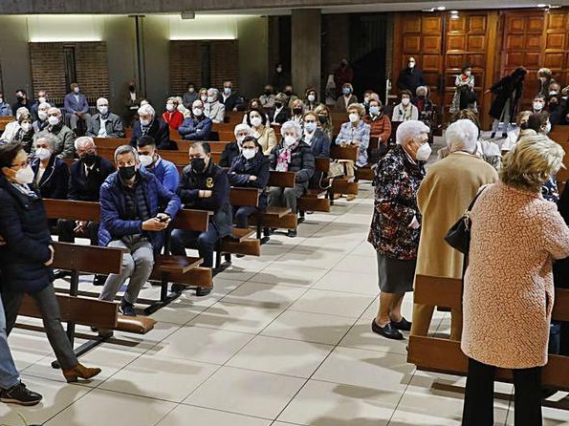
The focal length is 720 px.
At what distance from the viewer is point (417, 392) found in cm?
441

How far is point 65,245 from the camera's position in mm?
4888

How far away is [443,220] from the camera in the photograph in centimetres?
447

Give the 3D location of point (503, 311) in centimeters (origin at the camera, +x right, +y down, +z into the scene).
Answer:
(102, 46, 341)

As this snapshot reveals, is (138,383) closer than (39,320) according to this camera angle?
Yes

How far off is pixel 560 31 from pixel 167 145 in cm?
1054

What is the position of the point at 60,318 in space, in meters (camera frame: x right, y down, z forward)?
(-1.46, 0.69, 4.60)

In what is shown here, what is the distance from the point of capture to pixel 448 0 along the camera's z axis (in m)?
13.2

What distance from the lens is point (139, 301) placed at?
19.4 feet

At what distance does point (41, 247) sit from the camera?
13.4ft

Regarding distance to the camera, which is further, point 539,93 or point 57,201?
point 539,93

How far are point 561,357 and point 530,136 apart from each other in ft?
3.80

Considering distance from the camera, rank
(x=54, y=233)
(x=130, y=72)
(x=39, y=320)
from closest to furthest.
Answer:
(x=39, y=320)
(x=54, y=233)
(x=130, y=72)

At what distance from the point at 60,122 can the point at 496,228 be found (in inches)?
328

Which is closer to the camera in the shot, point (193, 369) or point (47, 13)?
point (193, 369)

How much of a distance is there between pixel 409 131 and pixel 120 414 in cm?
259

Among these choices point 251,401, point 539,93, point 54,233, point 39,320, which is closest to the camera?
point 251,401

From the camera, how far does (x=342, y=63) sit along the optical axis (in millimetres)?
17181

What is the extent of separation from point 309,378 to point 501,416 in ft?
3.84

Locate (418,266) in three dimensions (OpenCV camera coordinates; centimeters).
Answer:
(87, 35, 471)

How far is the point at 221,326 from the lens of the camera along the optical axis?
5.45 meters

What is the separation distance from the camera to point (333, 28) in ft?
60.7

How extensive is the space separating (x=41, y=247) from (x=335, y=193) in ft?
20.9
